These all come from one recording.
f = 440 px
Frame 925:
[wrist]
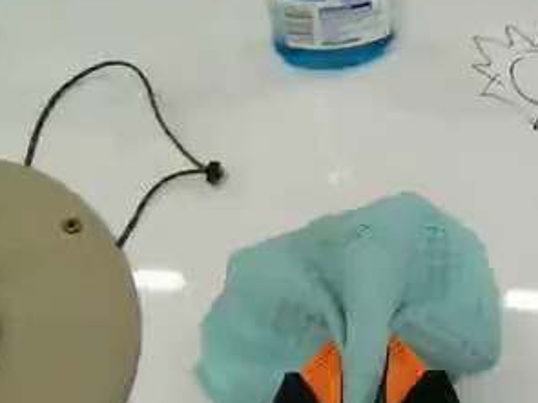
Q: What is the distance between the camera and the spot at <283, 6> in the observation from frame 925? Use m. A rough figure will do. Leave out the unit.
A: 0.39
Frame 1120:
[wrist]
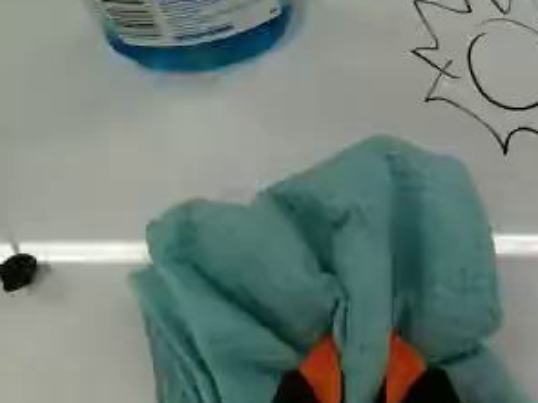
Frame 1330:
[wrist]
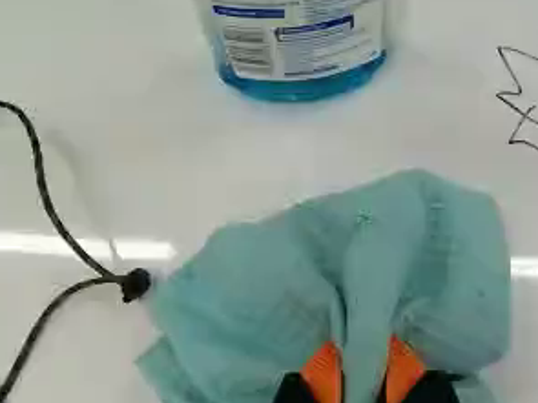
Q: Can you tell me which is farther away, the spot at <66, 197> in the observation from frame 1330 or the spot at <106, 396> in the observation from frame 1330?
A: spot at <66, 197> in the observation from frame 1330
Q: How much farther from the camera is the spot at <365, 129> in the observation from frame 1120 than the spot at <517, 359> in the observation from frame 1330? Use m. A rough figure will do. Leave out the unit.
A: 0.06
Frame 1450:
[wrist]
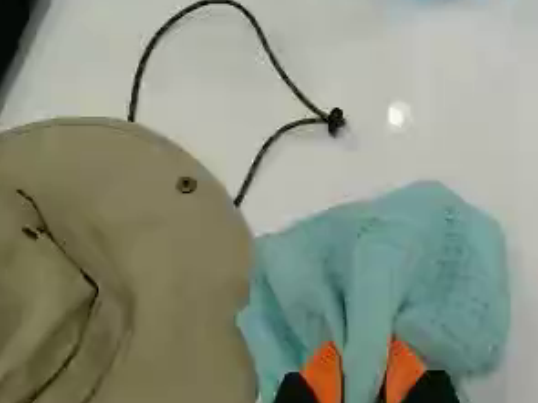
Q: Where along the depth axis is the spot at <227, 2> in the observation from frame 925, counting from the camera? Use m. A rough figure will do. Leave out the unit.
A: 0.50
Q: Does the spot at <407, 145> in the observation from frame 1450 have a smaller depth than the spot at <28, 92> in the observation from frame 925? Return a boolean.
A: true
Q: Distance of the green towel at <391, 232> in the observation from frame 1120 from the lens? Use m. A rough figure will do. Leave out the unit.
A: 0.16
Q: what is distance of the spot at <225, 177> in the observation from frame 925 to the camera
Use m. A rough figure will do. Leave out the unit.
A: 0.37
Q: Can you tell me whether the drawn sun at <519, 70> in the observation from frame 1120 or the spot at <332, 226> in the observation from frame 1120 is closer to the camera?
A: spot at <332, 226> in the observation from frame 1120
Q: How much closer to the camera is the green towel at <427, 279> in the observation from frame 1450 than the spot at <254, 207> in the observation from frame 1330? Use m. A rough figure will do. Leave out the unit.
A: 0.11
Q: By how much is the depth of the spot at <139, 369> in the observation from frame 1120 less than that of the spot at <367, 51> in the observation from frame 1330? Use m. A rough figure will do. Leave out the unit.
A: 0.06
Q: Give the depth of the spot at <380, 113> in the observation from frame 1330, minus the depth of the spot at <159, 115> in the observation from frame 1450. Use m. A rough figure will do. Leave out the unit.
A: -0.08
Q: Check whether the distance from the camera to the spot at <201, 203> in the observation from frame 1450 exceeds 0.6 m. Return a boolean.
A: false
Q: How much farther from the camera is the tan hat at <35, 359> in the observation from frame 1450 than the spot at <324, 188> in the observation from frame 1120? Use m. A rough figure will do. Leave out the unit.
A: 0.05
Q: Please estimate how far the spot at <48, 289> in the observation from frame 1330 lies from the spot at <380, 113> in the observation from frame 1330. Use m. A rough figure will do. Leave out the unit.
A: 0.22
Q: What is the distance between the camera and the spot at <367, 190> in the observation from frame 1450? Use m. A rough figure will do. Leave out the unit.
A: 0.29
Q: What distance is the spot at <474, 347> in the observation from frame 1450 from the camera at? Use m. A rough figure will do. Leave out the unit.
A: 0.16
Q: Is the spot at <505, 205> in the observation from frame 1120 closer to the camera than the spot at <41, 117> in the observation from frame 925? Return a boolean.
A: true
